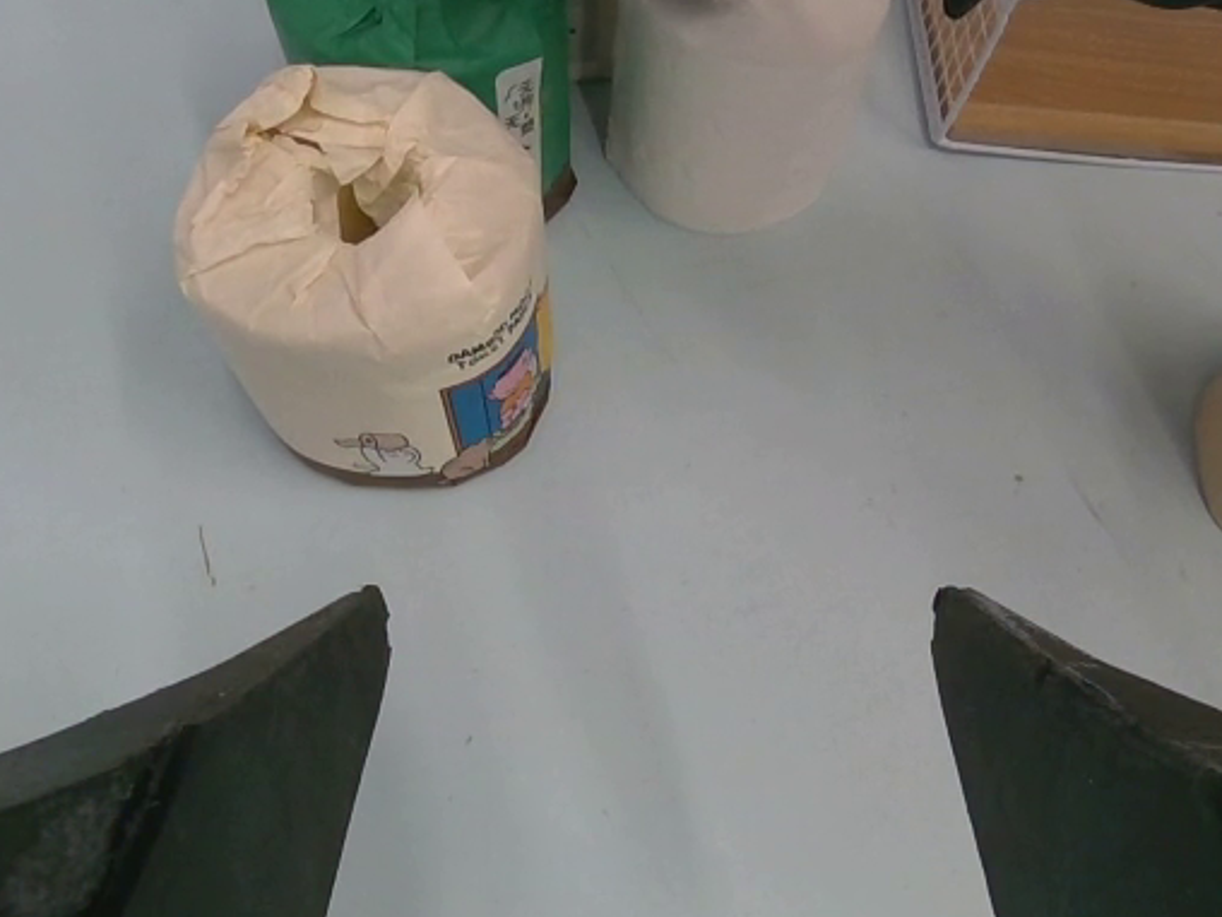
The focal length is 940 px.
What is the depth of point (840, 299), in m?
0.439
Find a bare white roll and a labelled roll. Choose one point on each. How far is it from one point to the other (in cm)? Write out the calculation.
Bare white roll: pixel (737, 87), depth: about 36.5 cm
Labelled roll: pixel (362, 246), depth: about 27.7 cm
Gap in the image plane: about 14.5 cm
Depth gap = 36.5 - 27.7 = 8.8 cm
Straight-line distance = sqrt(gap in the image plane^2 + depth gap^2) = sqrt(14.5^2 + 8.8^2) = 17.0 cm
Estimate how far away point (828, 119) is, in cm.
39.5
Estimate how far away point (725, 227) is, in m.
0.441
